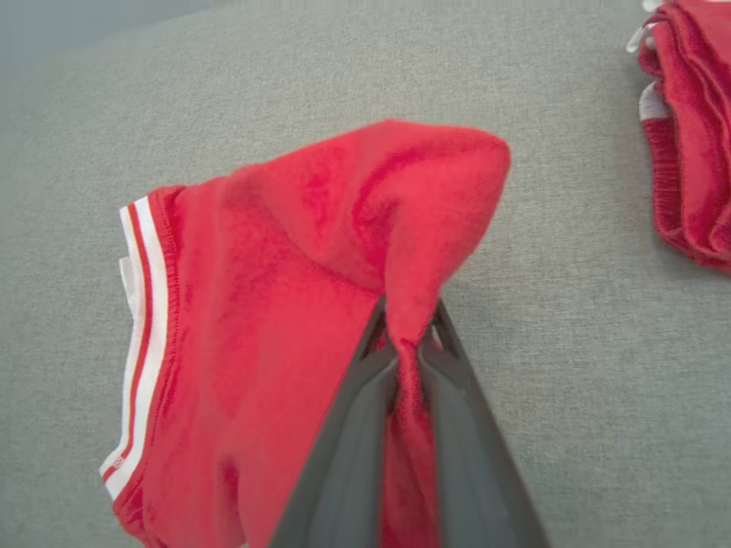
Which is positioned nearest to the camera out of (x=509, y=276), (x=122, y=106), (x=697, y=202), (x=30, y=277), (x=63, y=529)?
(x=697, y=202)

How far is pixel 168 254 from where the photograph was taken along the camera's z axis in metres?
0.204

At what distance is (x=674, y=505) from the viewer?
141 millimetres

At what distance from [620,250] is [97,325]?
0.306 m

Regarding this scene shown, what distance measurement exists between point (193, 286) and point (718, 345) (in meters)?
0.248

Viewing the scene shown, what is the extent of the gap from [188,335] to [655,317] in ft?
0.735

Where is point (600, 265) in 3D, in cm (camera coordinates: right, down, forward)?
(11.6, -0.4, 17.5)

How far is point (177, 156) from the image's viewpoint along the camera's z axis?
0.280 m

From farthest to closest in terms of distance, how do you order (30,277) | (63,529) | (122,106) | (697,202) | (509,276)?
1. (122,106)
2. (30,277)
3. (63,529)
4. (509,276)
5. (697,202)

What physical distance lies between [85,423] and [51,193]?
188 mm

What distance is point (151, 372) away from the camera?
0.198m

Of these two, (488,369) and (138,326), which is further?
(138,326)

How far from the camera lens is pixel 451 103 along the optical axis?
0.232 m

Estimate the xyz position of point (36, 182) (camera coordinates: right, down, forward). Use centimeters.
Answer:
(-27.0, -7.5, 31.8)

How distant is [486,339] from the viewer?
18.0 centimetres

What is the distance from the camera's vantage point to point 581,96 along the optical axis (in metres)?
0.211

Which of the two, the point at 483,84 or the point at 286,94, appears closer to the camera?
the point at 483,84

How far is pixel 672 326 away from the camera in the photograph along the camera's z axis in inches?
6.24

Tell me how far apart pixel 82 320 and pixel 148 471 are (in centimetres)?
12.0

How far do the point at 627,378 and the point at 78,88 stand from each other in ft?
1.632

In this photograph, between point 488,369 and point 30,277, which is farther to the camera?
point 30,277

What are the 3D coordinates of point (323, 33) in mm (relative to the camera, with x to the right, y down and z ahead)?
(-33, -193, 298)

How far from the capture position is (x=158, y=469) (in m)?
0.184
